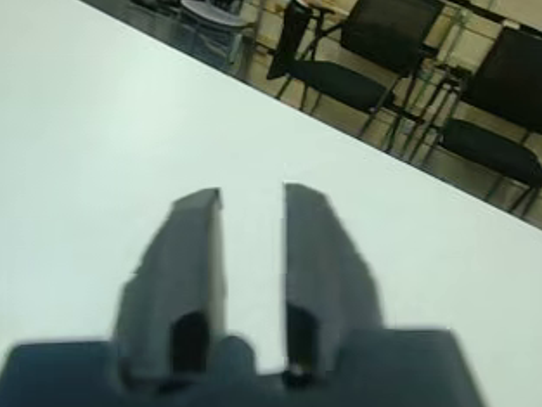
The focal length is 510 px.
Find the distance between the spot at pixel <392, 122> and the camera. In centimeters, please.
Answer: 259.8
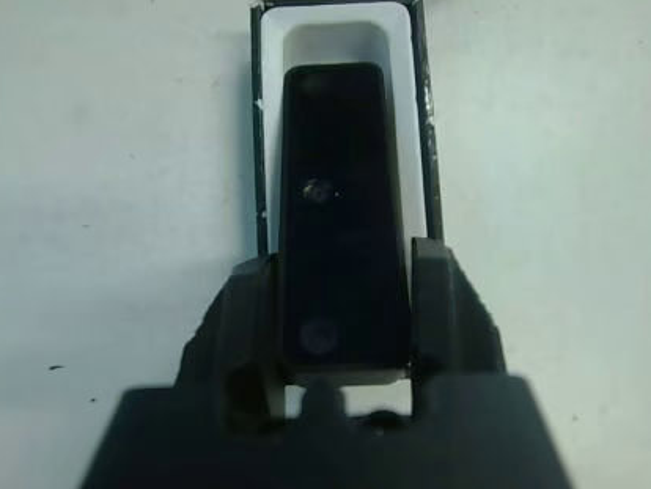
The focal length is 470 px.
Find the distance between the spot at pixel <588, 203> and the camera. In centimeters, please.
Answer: 15.1
